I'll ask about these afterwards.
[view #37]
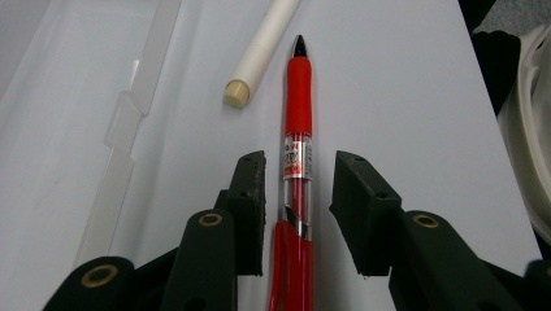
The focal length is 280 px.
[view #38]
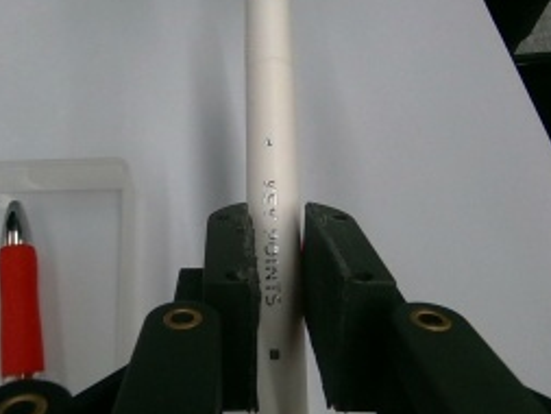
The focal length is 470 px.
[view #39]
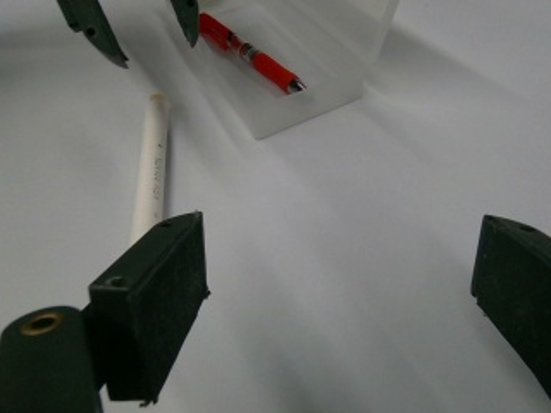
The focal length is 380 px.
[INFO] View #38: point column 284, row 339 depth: 3.5 in.
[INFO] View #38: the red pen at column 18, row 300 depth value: 5.3 in.
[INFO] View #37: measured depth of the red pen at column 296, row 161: 4.5 in.
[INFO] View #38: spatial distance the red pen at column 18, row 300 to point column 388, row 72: 6.1 in.
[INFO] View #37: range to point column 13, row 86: 5.2 in.
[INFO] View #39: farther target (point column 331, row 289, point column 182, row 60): Point column 182, row 60.
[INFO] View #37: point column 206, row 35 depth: 5.7 in.
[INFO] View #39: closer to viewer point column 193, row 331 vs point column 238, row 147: Point column 193, row 331.
